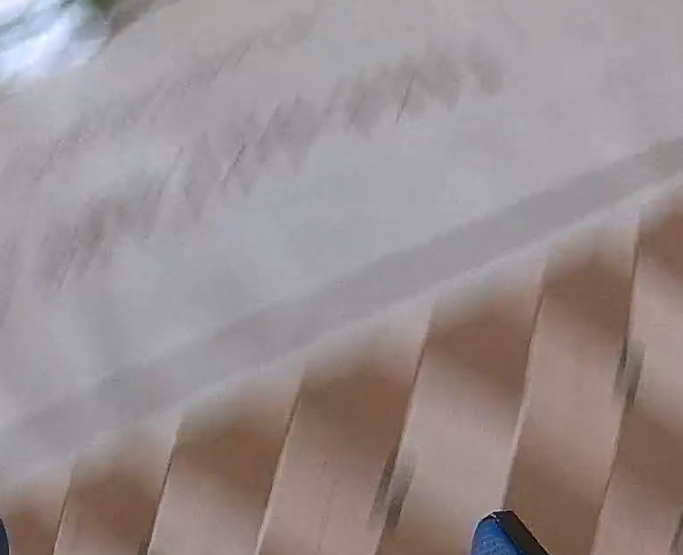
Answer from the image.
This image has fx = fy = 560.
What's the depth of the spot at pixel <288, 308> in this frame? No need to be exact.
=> 26 cm
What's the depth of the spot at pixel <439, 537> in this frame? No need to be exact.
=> 23 cm
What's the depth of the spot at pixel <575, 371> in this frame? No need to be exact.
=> 25 cm
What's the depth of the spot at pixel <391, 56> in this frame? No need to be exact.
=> 30 cm
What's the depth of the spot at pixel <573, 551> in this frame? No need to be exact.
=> 23 cm
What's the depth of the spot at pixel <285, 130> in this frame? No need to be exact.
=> 29 cm
